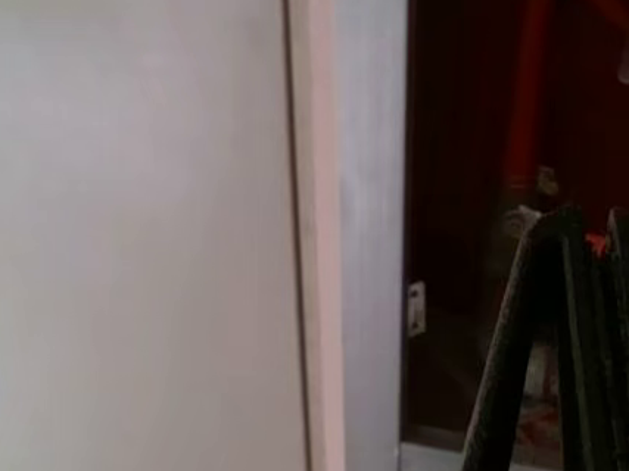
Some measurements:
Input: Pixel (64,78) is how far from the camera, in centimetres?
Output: 84.0
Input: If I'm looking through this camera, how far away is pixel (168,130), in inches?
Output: 32.6
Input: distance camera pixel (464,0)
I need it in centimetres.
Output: 57.3
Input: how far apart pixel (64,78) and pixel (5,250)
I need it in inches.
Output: 8.2
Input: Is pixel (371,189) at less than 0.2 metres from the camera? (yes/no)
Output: no
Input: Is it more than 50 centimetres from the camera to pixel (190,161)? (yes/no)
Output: yes
